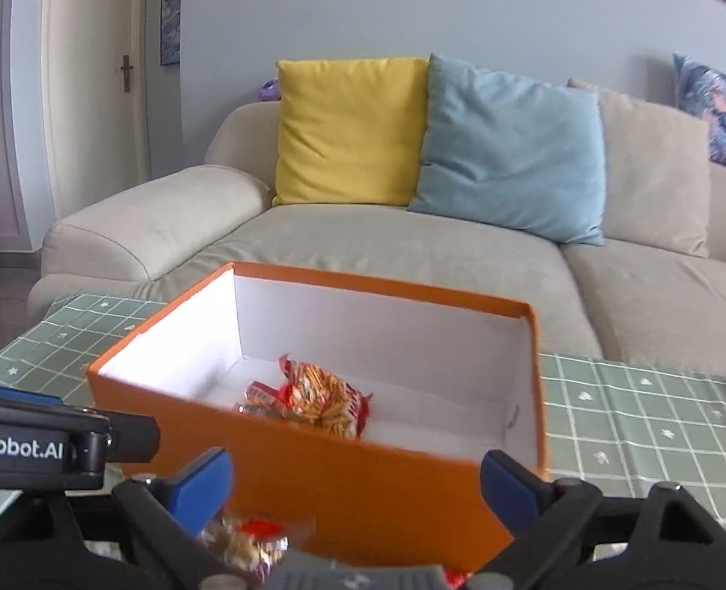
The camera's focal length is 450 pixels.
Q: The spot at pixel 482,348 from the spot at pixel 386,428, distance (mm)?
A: about 114 mm
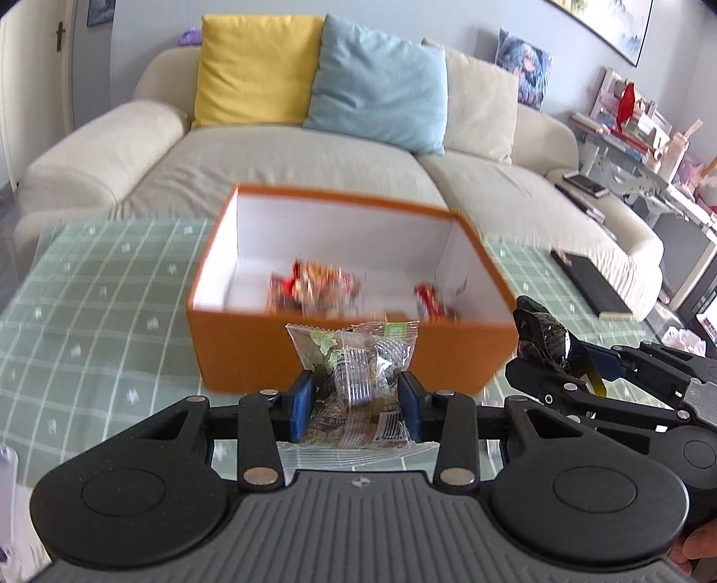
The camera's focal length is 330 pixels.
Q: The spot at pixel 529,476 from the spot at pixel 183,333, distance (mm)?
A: about 357 mm
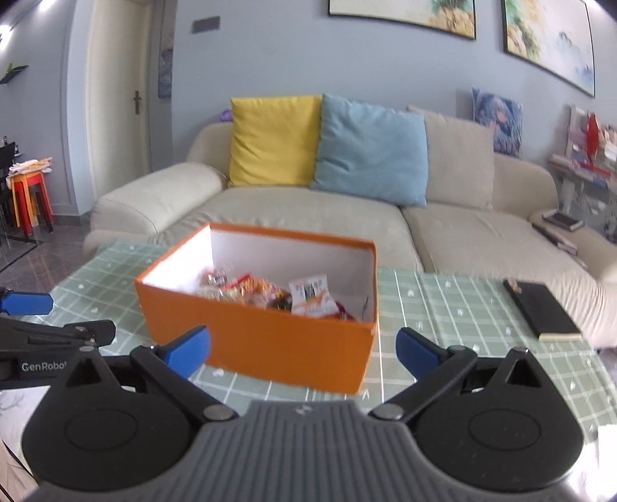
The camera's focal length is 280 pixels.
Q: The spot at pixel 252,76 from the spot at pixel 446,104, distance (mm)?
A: about 1005 mm
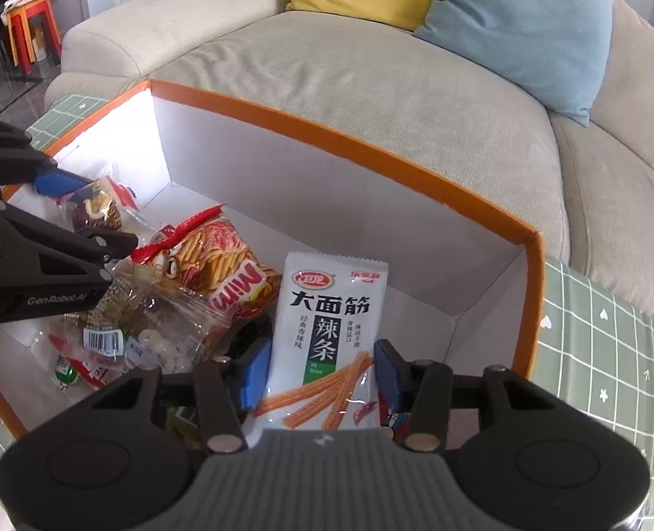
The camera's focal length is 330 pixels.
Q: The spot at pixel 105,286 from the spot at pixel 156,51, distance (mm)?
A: about 582 mm
